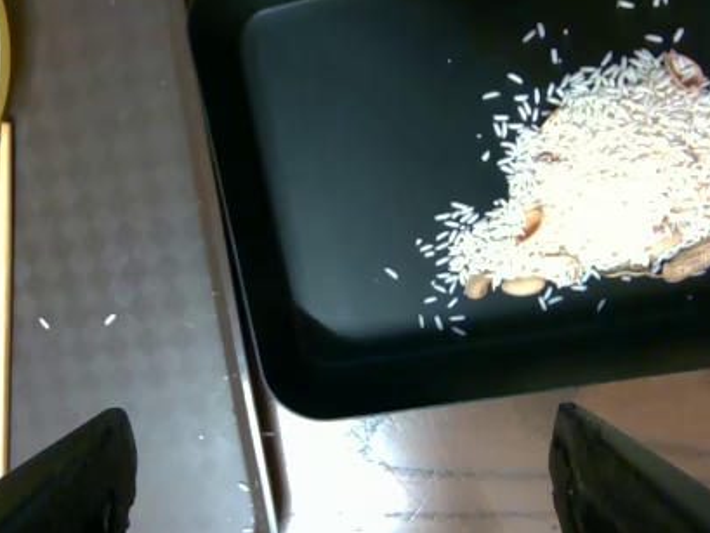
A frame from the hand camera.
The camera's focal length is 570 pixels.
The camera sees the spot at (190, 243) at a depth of 0.265 meters.
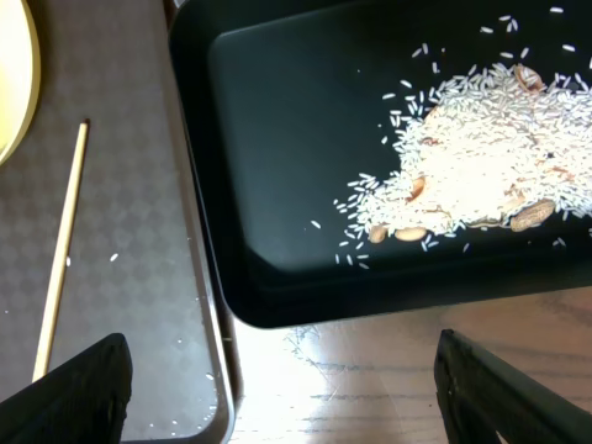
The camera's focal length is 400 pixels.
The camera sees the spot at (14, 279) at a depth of 0.278 meters.
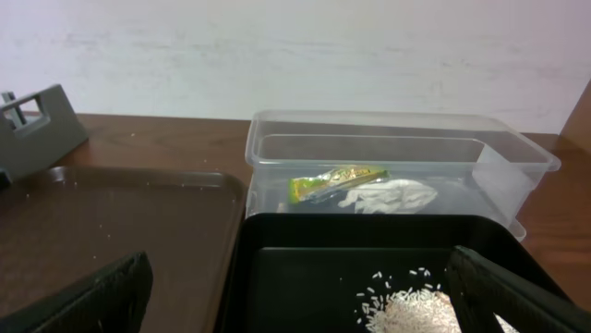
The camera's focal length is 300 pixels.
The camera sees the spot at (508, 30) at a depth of 0.524 meters.
